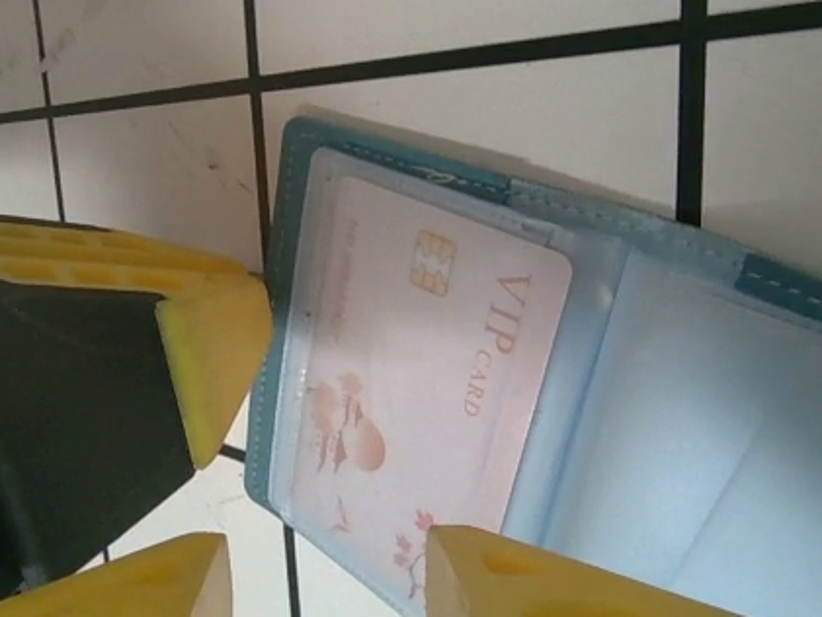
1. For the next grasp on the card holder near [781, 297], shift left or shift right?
Right
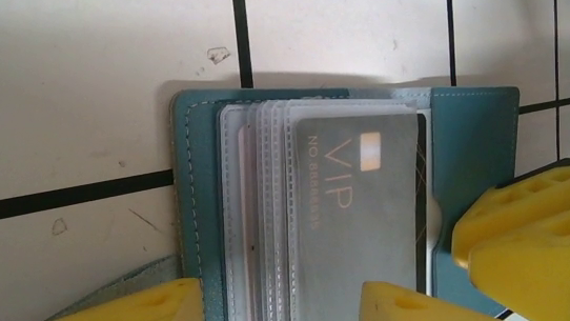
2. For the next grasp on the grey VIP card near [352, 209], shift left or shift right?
Right
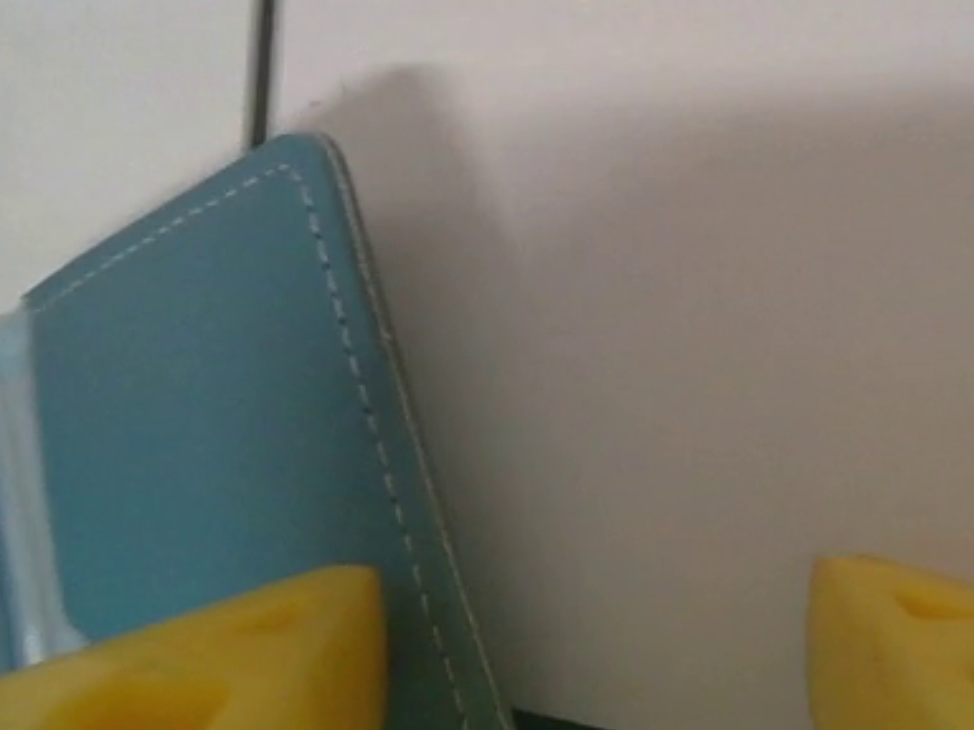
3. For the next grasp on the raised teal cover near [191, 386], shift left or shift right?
Left
